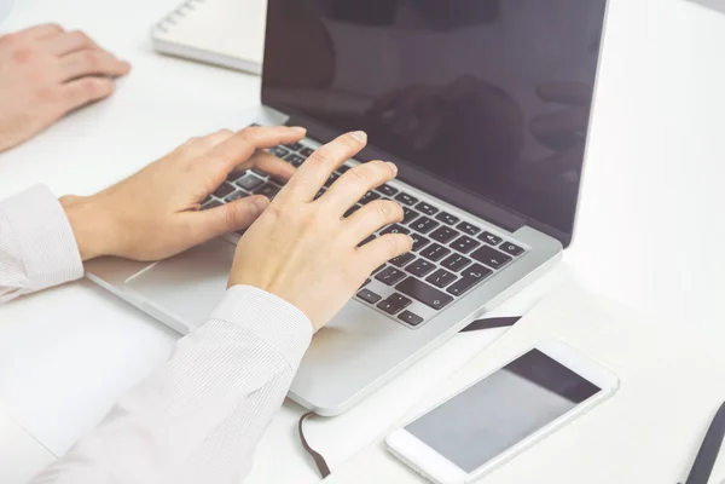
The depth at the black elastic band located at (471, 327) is 1.11 meters.
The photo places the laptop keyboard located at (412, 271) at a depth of 1.13 meters.
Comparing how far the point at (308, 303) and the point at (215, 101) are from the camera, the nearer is the point at (308, 303).
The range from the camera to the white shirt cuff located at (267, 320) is 1.04 meters.
